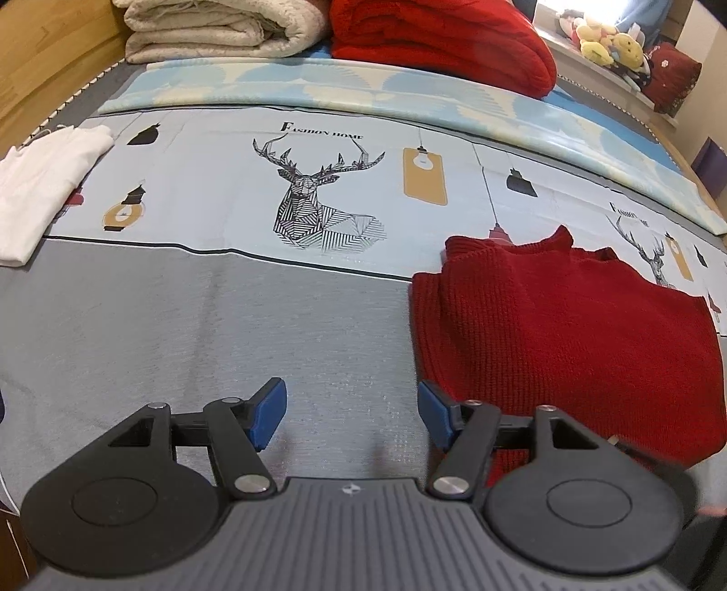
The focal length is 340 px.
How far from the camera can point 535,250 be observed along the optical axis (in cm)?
37.5

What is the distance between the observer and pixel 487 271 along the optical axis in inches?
12.42

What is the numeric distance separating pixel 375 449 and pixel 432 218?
0.270m

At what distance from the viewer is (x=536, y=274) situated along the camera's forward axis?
1.145ft

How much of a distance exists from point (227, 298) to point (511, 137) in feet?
1.817

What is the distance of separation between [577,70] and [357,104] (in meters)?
1.118

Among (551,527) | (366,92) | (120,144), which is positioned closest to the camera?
(551,527)

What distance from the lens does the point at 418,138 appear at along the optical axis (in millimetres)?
485

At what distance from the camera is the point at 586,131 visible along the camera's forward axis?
2.101ft

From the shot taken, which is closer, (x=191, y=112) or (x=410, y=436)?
(x=410, y=436)

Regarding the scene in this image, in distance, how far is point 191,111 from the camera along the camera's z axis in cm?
47.2

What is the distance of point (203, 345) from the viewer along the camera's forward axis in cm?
27.4

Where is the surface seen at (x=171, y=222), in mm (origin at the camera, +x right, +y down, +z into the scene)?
(-213, -91, 339)

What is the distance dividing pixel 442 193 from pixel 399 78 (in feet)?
1.258

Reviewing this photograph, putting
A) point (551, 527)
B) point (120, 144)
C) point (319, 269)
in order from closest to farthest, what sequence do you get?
point (551, 527)
point (319, 269)
point (120, 144)

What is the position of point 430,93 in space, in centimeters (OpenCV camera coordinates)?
(14.5, -42.2, 58.7)

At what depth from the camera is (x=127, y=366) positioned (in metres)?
0.251

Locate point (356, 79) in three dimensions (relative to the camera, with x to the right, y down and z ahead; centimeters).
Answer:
(-0.4, -45.5, 59.0)

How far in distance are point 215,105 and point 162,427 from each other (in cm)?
59.0

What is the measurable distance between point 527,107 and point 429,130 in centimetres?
34.9

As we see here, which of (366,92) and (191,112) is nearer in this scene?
(191,112)

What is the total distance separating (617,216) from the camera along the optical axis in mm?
486

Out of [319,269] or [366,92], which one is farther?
[366,92]
